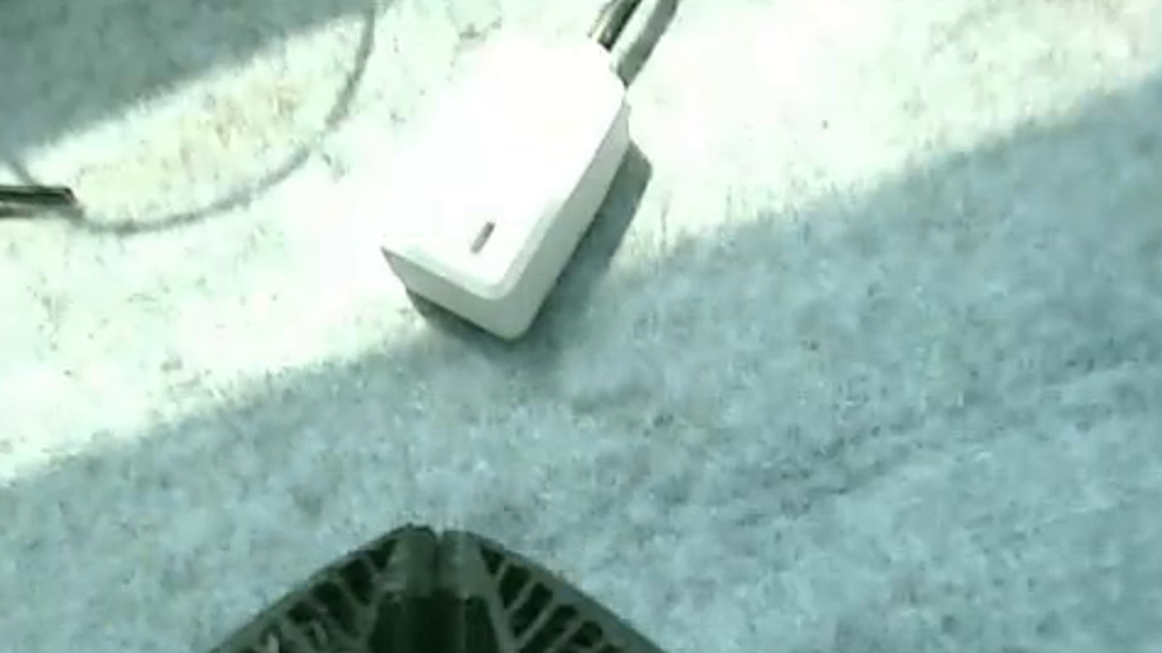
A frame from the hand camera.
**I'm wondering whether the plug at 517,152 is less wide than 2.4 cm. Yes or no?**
No

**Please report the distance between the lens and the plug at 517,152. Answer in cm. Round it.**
20 cm

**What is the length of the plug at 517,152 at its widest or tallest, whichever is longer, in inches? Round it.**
2 in

